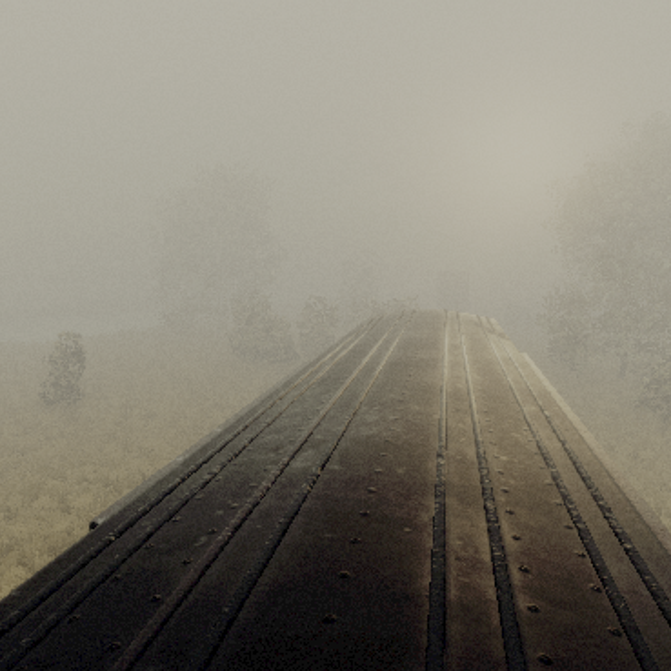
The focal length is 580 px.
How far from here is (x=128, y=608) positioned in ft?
8.68

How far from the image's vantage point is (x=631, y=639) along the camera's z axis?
8.06ft

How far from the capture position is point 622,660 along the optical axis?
2335 mm

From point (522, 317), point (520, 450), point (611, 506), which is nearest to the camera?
point (611, 506)

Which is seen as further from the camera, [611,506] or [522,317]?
[522,317]

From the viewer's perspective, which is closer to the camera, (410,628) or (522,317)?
(410,628)

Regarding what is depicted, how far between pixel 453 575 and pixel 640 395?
26.3 metres

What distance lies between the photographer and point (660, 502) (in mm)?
16401

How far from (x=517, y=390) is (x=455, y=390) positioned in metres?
1.03

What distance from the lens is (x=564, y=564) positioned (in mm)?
3019

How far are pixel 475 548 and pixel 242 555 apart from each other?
1203 millimetres

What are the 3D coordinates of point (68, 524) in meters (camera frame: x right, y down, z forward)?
(-6.86, 4.86, 15.16)

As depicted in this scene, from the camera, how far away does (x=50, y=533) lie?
14158mm

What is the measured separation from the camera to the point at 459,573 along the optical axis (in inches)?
110

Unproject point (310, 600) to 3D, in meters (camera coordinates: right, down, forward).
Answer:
(-0.11, 1.14, 2.53)

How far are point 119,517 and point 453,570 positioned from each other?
226cm

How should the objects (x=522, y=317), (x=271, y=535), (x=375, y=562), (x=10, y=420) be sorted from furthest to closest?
1. (x=522, y=317)
2. (x=10, y=420)
3. (x=271, y=535)
4. (x=375, y=562)

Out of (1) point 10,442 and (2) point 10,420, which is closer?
(1) point 10,442

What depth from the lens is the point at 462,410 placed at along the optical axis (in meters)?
5.77

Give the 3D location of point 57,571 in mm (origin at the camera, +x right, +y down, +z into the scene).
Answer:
(-1507, 1281, 3205)

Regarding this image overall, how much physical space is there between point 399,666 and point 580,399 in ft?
94.5
